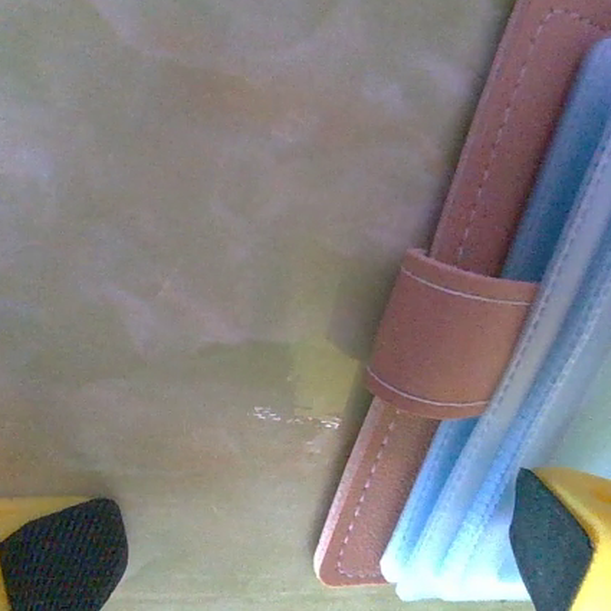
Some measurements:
Query: can u tell if the card holder located at (561, 16) is left or right of gripper
Result: right
Query: Up-down offset from the TCP line to the card holder located at (561, 16), per the wrist camera?
Result: 2.6 inches up
Query: How far does the hand have to reach forward to get level with the card holder located at (561, 16)?
Result: 0.6 inches
